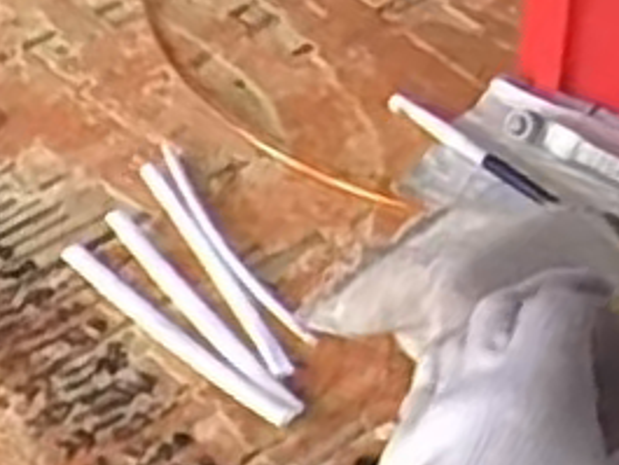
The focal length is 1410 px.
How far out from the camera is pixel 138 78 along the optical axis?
83.2 centimetres

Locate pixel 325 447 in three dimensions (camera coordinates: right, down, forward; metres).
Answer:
(0.007, 0.098, 0.640)

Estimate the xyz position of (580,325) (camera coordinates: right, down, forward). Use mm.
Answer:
(89, 31, 456)

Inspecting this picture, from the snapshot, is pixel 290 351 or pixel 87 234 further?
pixel 87 234

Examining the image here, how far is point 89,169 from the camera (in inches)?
30.79

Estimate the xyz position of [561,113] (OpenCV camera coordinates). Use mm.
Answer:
(139, -65, 772)

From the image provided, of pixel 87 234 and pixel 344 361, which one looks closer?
pixel 344 361

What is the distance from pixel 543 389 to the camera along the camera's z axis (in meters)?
0.42

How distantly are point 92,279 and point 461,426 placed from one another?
12.96 inches

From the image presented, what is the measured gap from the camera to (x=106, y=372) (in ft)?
2.21

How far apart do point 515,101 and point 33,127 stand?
27.0 centimetres

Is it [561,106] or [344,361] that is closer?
[344,361]

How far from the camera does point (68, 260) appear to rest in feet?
2.39

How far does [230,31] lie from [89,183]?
0.14 meters

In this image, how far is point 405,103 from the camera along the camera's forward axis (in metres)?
0.78

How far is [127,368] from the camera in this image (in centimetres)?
67.4

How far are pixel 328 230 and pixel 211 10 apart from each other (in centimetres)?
20.2

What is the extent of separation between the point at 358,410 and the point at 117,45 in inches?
12.35

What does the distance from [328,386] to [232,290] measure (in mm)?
79

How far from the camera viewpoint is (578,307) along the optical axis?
46.5cm

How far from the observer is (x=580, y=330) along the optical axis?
0.46m
